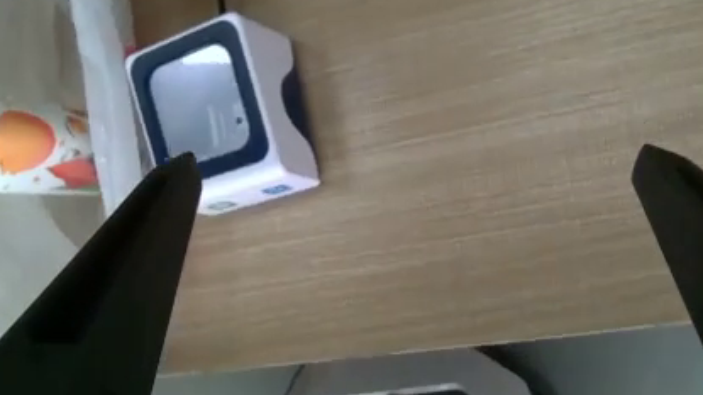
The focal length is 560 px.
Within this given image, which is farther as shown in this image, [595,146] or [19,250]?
[19,250]

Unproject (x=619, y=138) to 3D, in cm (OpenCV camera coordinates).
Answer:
(15.2, -3.3, 30.7)

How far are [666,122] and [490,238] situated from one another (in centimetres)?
11.7

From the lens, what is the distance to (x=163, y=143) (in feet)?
1.158

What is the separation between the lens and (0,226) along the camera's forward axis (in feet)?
1.355

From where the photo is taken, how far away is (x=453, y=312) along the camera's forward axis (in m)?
0.337

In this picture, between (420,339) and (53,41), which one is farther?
(53,41)

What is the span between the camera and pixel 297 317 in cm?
37.7

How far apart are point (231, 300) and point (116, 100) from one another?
156 millimetres

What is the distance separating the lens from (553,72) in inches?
12.68

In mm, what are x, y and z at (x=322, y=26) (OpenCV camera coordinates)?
(-19, -118, 382)

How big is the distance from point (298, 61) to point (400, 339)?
7.88 inches

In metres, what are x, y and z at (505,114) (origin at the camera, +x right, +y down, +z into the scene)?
(0.094, -0.050, 0.331)

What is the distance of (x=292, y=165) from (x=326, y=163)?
3.6 centimetres

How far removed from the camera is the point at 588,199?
31.1cm

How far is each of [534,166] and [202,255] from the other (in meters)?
0.240

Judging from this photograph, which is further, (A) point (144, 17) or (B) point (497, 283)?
(A) point (144, 17)

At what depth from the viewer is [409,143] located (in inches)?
13.90

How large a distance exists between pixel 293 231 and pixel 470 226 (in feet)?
0.395

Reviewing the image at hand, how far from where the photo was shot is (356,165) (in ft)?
1.201

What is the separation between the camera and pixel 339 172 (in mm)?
370
